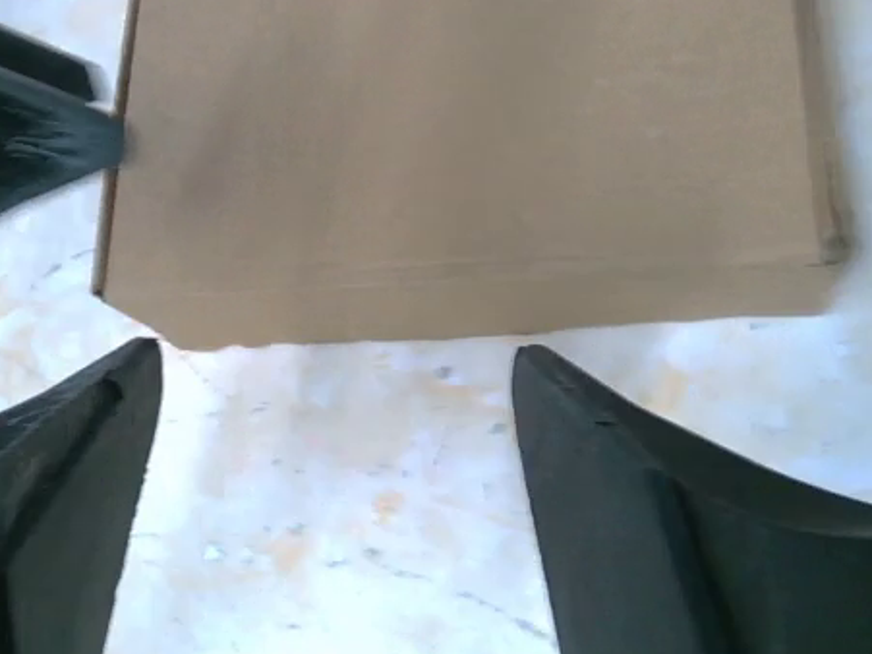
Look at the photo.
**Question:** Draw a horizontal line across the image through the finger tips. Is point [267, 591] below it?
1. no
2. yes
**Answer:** 2

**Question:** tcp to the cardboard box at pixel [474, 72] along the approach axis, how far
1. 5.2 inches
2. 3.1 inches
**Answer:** 1

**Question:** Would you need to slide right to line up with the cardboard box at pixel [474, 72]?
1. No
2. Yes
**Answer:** 2

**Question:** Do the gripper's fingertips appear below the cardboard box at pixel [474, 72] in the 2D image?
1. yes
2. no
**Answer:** 1

